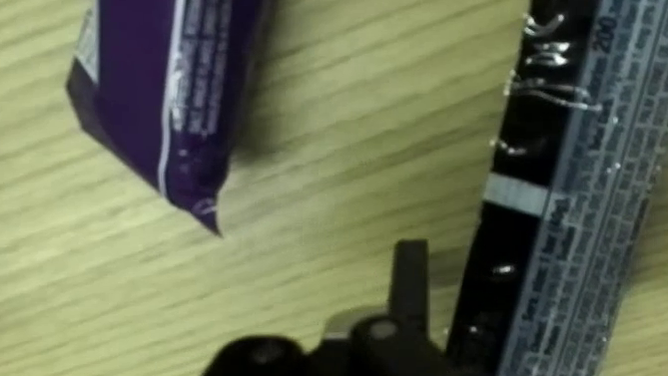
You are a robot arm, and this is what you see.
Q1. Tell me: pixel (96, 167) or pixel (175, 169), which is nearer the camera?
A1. pixel (175, 169)

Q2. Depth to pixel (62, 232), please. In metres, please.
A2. 0.189 meters

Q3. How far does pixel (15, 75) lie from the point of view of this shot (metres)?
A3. 0.178 meters

